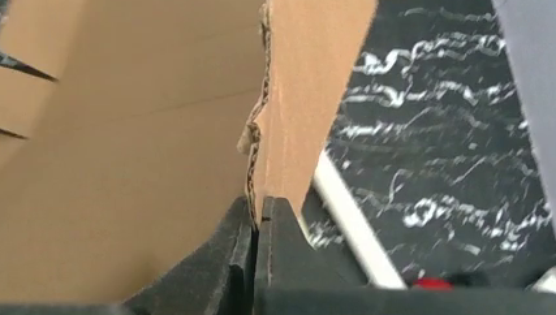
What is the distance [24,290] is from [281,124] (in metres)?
0.250

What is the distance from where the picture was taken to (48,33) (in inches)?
18.20

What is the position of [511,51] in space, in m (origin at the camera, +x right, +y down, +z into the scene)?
(0.291, -0.133, 0.695)

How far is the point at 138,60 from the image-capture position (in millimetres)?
402

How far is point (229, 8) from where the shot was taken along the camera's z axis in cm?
36.2

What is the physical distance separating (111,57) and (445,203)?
1.249 ft

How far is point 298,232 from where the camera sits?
11.5 cm

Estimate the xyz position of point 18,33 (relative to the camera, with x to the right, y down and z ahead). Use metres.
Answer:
(-0.213, -0.102, 0.464)

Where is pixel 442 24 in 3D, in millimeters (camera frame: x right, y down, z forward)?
(196, -160, 666)

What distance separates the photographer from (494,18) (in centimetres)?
69.9

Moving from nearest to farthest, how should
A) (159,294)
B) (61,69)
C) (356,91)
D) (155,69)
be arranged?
(159,294) < (155,69) < (61,69) < (356,91)

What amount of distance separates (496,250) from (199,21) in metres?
0.429

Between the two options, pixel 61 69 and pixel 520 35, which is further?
pixel 520 35

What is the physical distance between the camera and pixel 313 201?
55.7 cm

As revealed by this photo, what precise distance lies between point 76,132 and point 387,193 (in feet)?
1.048

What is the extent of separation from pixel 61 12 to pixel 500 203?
495 mm

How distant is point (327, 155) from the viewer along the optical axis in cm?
57.4

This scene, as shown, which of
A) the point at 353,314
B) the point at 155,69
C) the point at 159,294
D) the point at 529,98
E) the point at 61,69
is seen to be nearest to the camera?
the point at 353,314

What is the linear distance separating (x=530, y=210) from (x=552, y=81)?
0.152 m

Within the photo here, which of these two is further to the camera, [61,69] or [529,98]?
[529,98]

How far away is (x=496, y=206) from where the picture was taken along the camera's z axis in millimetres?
634

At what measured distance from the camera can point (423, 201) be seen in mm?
602
